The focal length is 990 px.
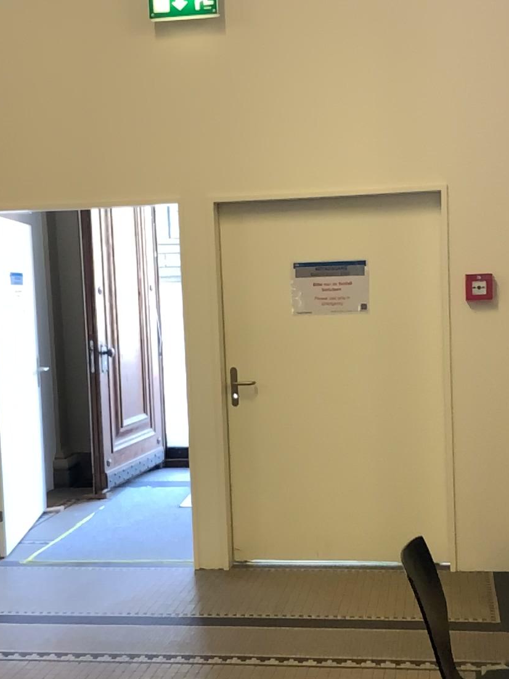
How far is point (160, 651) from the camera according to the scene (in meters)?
4.17

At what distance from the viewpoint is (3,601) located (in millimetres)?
4863

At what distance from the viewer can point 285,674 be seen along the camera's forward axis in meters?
3.87

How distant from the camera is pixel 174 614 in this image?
4.60m
